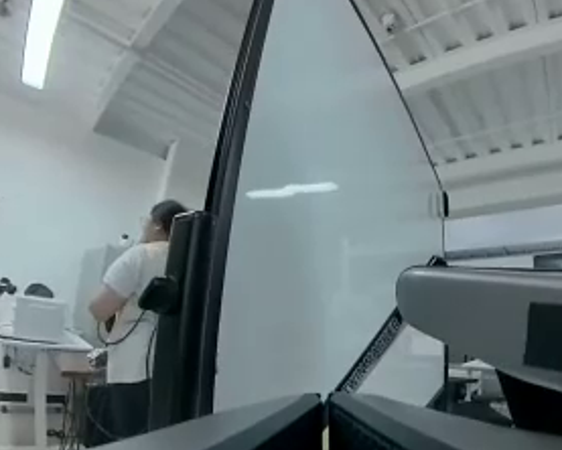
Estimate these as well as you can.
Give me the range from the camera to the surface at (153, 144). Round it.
Close to 3.62 m.
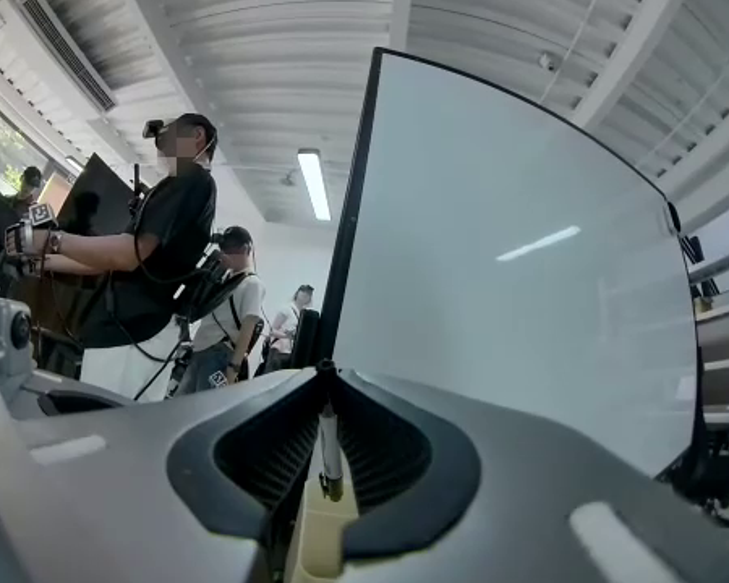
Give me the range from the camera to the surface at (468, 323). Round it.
Close to 0.29 m.
